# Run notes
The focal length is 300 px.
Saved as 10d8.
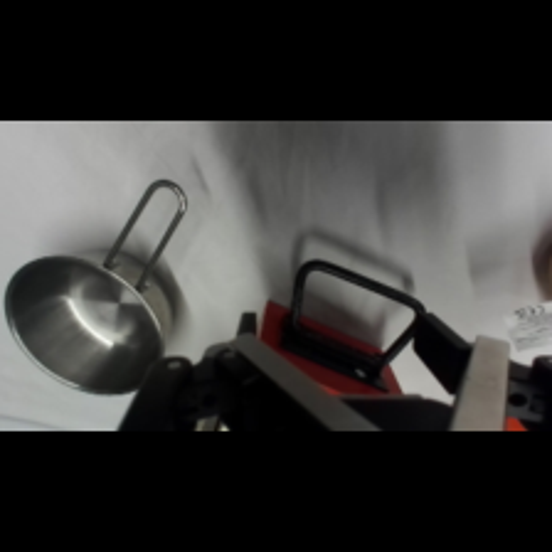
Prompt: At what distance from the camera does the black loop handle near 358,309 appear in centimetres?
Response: 26.4

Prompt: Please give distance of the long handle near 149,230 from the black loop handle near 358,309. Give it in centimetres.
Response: 19.4

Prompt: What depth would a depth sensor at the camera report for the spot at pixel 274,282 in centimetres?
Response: 26.2

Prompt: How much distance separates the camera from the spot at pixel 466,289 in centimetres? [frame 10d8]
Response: 24.7

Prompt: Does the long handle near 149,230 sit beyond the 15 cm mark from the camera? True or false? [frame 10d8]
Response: true

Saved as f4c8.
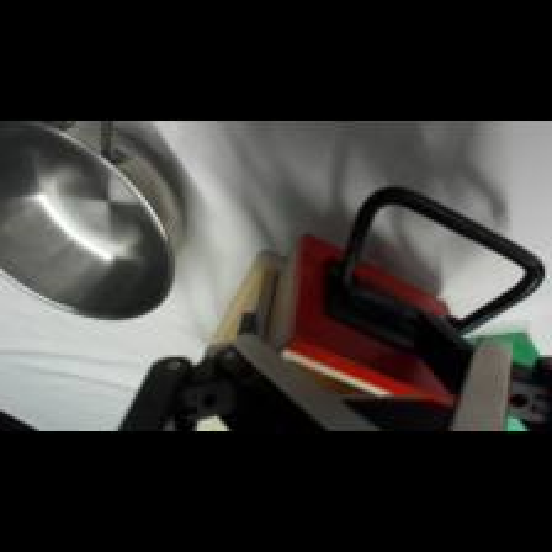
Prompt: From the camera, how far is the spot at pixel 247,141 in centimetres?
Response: 17.0

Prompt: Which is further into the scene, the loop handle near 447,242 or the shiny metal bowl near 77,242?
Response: shiny metal bowl

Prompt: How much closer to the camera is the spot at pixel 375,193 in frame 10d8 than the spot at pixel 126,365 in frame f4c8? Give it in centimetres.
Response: 11.2

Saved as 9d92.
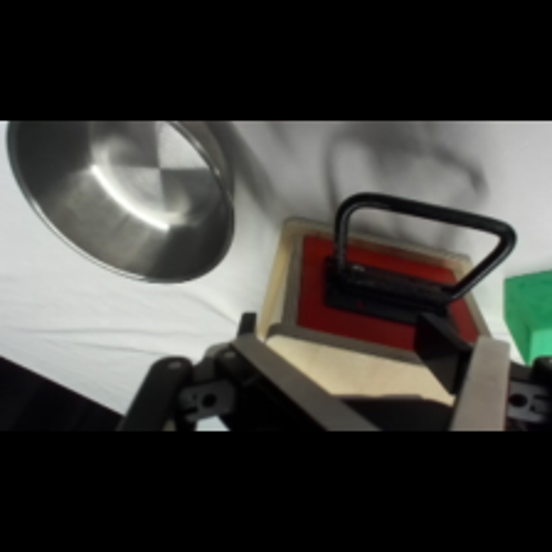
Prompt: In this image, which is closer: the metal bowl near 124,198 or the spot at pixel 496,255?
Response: spot at pixel 496,255

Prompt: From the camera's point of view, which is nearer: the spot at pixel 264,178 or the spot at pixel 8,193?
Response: spot at pixel 264,178

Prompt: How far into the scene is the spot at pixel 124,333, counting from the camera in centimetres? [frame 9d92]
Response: 37.2

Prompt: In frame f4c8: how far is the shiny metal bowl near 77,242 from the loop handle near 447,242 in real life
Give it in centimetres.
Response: 26.4

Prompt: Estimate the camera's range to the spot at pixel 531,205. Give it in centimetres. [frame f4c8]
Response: 17.1

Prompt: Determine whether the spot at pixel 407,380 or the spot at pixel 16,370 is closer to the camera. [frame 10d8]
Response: spot at pixel 407,380

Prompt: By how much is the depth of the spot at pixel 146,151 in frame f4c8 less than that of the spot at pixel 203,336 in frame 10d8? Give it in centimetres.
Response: 11.4

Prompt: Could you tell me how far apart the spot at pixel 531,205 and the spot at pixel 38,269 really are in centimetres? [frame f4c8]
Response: 31.6

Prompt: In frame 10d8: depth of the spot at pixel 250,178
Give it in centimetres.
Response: 23.0

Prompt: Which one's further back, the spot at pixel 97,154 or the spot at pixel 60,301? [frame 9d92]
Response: spot at pixel 60,301

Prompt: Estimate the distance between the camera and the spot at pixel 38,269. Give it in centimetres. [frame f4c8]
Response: 20.8

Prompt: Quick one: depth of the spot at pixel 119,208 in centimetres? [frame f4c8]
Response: 21.0

